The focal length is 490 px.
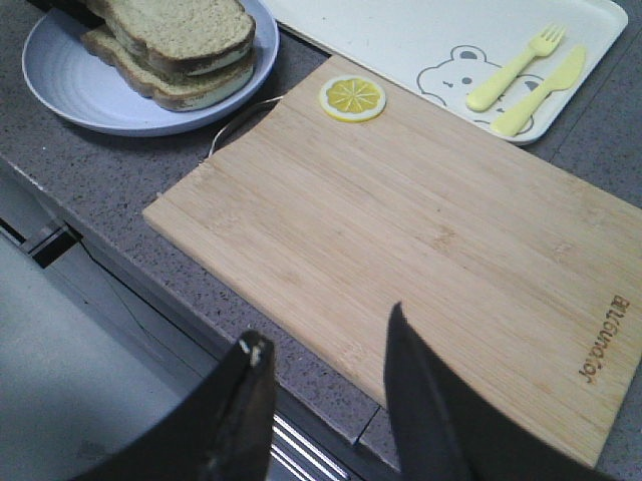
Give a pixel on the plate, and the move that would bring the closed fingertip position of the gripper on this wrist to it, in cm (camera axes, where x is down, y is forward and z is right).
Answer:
[70, 85], offset (-16.1, 33.4, -22.6)

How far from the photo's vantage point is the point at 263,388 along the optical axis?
9.9cm

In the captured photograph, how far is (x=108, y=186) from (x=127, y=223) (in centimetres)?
4.2

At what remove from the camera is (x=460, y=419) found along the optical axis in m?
0.074

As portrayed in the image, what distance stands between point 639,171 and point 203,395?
17.73 inches

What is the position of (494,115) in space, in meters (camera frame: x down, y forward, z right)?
(-0.101, 0.444, 0.158)

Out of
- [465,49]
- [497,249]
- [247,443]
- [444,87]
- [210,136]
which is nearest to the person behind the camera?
[247,443]

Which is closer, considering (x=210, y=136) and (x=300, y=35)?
(x=210, y=136)

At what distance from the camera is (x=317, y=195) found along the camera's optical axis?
1.233 ft

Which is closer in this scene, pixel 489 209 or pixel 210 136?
pixel 489 209

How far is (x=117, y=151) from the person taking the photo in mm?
415

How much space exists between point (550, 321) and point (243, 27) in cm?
33.9

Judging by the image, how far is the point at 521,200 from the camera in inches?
14.90

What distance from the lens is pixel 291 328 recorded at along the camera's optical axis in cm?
32.1

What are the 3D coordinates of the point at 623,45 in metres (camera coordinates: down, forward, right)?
(-0.189, 0.513, 0.315)

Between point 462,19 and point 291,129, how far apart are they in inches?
9.83

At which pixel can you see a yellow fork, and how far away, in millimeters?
(514, 68), 472 millimeters

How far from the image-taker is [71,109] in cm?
42.9

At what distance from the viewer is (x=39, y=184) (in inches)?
15.52
